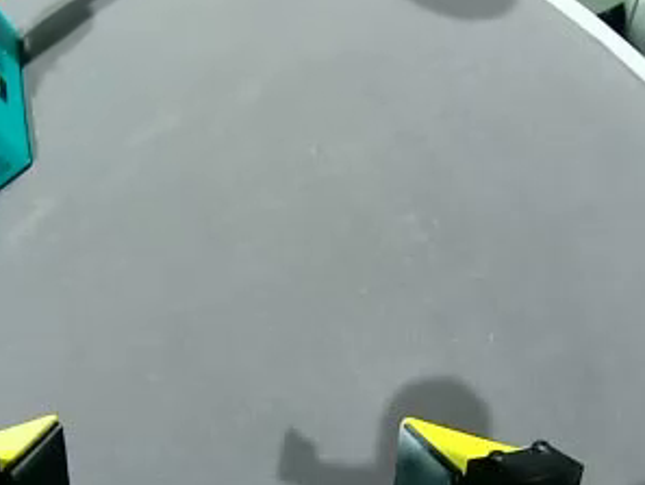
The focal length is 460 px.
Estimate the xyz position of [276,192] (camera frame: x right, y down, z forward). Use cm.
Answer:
(-3.7, -4.1, 37.5)

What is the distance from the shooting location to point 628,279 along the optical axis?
0.990 feet

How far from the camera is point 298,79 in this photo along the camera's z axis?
0.428 meters

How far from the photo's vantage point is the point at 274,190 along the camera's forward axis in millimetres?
377

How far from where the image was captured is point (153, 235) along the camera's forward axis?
1.228 feet

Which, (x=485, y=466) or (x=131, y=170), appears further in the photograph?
(x=131, y=170)

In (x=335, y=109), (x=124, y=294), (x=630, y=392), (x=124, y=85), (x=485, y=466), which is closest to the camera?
(x=485, y=466)

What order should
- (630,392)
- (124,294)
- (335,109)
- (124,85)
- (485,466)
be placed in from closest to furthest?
(485,466), (630,392), (124,294), (335,109), (124,85)

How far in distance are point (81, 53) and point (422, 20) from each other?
0.433m

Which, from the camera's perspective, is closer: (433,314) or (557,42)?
(433,314)

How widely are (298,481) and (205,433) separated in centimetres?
7.5

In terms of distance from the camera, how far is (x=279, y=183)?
1.241 ft

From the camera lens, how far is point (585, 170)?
0.345 m

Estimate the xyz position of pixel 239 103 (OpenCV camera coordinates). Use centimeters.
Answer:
(-7.7, -13.5, 42.5)

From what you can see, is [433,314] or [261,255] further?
[261,255]

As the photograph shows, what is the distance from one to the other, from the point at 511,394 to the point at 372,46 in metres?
0.342

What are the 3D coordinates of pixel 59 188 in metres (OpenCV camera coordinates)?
(-0.269, -0.059, 0.418)

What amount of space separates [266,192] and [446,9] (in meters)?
0.293

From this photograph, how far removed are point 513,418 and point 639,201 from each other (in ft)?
0.707

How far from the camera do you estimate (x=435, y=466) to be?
92 millimetres

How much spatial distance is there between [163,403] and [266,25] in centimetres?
40.2

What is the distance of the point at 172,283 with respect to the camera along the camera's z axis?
0.353 m

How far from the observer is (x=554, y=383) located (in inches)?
11.07
